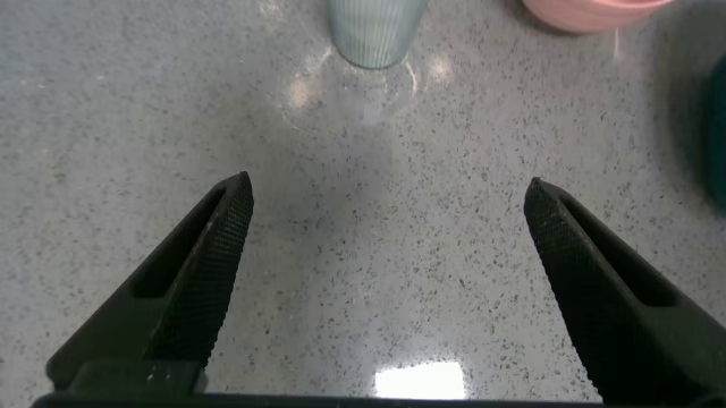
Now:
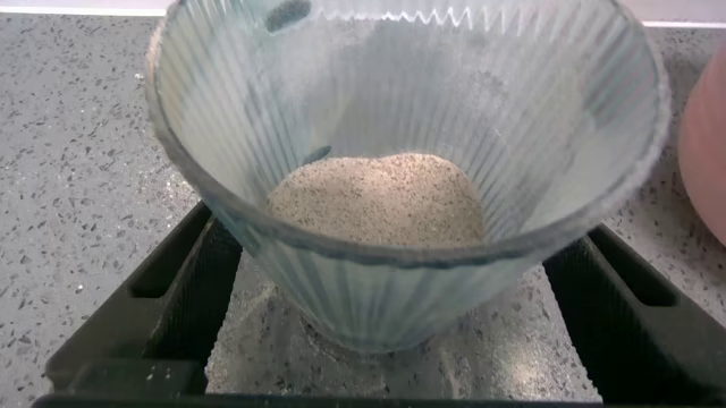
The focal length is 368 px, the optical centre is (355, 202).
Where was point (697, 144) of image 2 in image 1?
out of view
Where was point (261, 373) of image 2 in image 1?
[334, 82]
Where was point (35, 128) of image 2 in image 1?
out of view
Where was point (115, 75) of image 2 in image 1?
out of view
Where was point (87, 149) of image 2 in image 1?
out of view
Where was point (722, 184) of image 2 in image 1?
out of view
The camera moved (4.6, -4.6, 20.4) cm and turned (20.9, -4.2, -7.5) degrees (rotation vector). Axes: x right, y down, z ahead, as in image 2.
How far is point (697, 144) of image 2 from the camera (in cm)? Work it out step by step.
Match in image 1: out of view, so can't triangulate
Depth ≈ 13.5 cm
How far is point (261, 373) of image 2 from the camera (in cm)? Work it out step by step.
Match in image 1: (334, 82)
Lens distortion: small
Corrected for the turn = (334, 82) rotated by (-20.9, 4.2, 7.5) degrees = (368, 220)
Disparity in y = 220 − 373 = -153 px
Pixels from centre = 220 − 202 = 18 px
Depth = (focal length × move down − pixels from centre × move ahead) ÷ disparity = (368 × (-4.6) − 18 × 20.4) ÷ (-153) = (-1692.8 − 367.2) ÷ (-153) = -2060 ÷ (-153) = 13.5 cm
